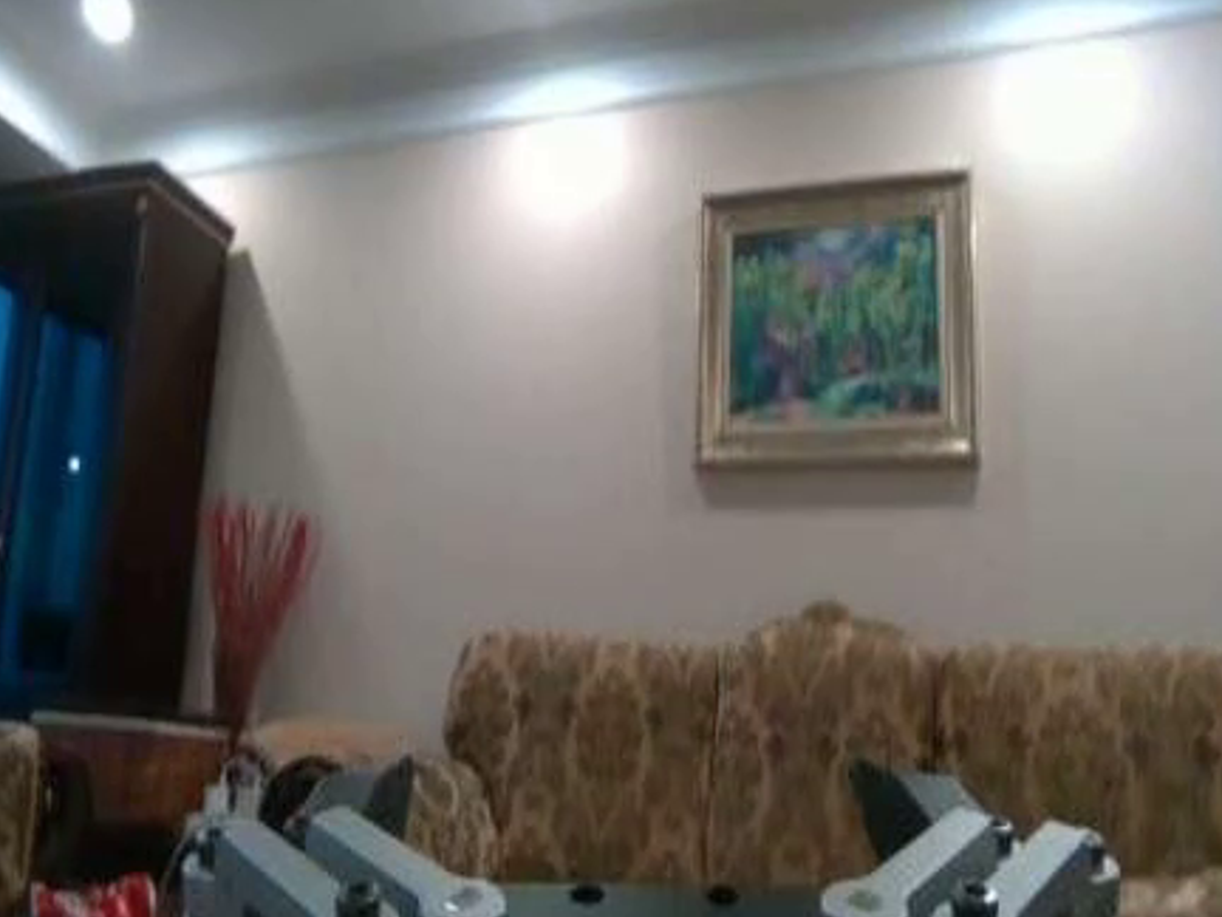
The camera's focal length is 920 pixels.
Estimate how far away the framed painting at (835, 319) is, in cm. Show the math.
Actual span ≈ 74.8 cm
Edge pixels: (702, 319), (971, 319)
Span in pixels = 971 - 702 = 269 px
Depth = focal length × actual span / span in pixels = 920 × 74.8 / 269 = 255.8 cm
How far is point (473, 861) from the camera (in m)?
2.159
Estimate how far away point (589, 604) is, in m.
2.700
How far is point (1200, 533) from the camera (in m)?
2.251
